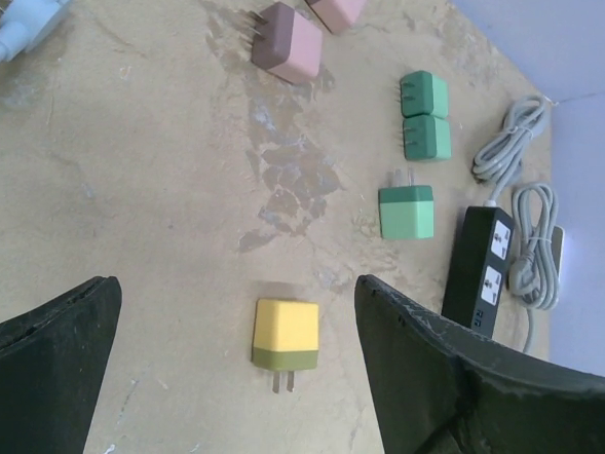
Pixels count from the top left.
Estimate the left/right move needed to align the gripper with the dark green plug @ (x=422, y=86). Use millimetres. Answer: 162 mm to the right.
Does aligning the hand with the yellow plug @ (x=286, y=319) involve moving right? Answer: Yes.
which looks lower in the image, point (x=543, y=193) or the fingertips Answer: The fingertips.
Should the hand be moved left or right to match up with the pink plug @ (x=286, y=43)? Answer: Right.
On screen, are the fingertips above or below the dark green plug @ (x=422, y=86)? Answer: Below.
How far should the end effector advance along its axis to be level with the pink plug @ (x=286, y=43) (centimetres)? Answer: 20.7 cm.
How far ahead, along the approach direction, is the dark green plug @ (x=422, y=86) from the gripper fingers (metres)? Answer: 0.283 m.
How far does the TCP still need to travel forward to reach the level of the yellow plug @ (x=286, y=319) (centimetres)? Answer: 6.0 cm.
